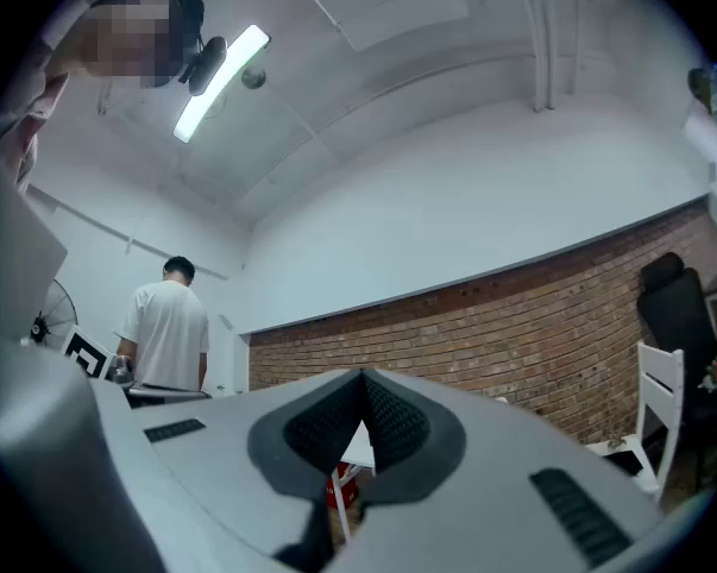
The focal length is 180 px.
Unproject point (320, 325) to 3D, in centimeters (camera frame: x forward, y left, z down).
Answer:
(146.0, 31.6, 32.0)

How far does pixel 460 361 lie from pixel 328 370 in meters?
0.924

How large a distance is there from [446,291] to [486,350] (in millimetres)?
412

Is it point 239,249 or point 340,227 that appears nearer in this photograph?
point 340,227

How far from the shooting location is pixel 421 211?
3.697 ft

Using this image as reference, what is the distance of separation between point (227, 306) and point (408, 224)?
7.271ft

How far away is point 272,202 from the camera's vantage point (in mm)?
2259

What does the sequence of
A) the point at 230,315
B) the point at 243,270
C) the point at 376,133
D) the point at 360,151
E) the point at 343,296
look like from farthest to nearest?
the point at 243,270
the point at 230,315
the point at 360,151
the point at 376,133
the point at 343,296

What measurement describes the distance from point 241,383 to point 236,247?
5.870ft

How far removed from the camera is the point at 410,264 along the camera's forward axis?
105.9 centimetres

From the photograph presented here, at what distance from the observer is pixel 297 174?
1.907 m

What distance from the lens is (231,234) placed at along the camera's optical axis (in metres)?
2.258

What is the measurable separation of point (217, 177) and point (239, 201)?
45.9 centimetres

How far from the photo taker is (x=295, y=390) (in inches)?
3.10

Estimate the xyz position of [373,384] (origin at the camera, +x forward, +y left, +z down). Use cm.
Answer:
(9.4, -0.8, 5.5)

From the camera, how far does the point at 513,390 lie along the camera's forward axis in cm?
67.6

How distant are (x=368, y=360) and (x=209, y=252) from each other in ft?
7.696

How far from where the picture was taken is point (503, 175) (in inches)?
34.45

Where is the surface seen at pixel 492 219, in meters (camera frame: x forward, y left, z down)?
(0.862, -0.786, -0.396)

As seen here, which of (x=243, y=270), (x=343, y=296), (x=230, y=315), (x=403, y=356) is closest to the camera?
(x=403, y=356)

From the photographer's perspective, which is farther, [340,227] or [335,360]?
[340,227]

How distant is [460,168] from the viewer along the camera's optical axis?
1.056m

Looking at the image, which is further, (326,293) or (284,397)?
(326,293)
